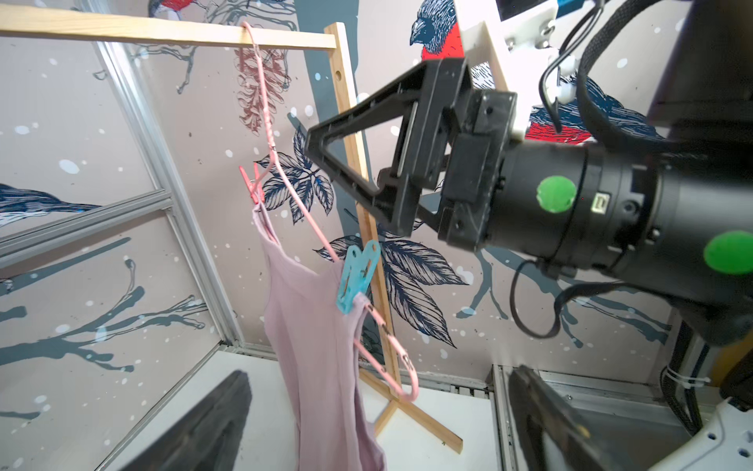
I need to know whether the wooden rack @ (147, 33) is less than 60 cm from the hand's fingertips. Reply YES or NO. YES
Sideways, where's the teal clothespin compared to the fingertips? left: 0.8 cm
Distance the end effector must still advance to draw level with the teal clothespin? around 8.2 cm
